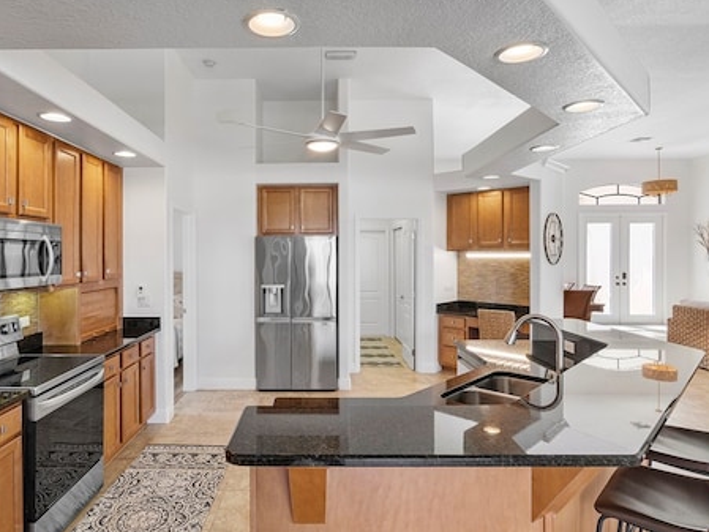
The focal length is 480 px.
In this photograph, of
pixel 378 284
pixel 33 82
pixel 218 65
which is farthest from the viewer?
pixel 378 284

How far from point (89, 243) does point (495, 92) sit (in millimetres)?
4367

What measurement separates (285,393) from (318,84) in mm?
3443

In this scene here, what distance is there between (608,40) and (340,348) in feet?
12.7

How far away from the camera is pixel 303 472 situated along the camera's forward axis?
153 centimetres

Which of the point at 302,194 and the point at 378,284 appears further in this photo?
the point at 378,284

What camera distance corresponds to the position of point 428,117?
5.85 m

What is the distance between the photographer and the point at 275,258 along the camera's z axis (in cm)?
518

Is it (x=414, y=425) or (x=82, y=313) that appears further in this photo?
(x=82, y=313)

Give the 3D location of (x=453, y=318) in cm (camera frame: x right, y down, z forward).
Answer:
(126, 67, 652)

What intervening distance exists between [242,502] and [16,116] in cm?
259

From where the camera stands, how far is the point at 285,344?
17.2 feet

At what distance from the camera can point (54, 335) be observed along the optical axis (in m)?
3.29

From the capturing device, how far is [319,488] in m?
1.56

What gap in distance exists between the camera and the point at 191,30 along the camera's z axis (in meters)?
1.57

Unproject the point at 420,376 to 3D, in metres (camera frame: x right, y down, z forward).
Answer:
(0.79, 1.36, 6.16)

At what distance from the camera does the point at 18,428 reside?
214 centimetres

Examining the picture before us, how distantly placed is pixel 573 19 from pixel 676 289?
903cm

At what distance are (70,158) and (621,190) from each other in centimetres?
926

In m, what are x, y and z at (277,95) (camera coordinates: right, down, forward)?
(-0.93, -2.03, 5.63)

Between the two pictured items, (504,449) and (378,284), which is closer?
(504,449)

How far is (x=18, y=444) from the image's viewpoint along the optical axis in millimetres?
2146

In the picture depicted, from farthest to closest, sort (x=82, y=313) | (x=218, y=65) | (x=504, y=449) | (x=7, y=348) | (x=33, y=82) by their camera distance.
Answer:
(x=218, y=65)
(x=82, y=313)
(x=7, y=348)
(x=33, y=82)
(x=504, y=449)
